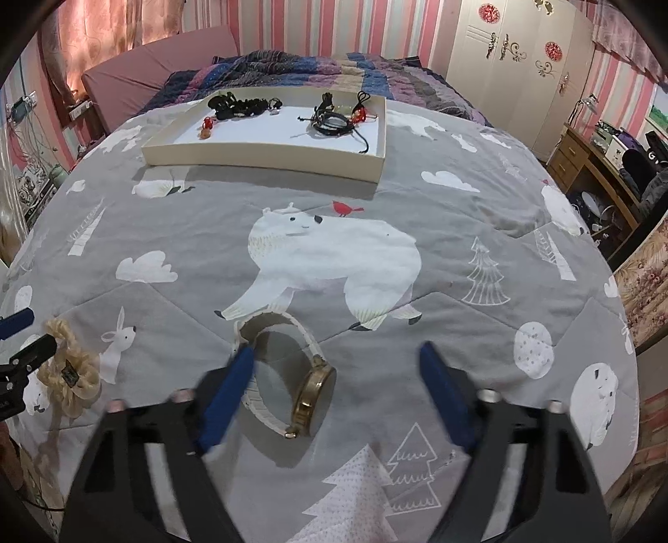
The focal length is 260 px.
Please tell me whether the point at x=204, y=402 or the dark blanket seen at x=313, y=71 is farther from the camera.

dark blanket seen at x=313, y=71

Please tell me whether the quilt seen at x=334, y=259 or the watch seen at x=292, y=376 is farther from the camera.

quilt

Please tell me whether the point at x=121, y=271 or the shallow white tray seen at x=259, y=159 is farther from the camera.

shallow white tray seen at x=259, y=159

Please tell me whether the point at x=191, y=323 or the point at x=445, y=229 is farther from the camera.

point at x=445, y=229

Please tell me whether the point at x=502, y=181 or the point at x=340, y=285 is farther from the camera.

point at x=502, y=181

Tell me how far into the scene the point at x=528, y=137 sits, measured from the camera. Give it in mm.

1875

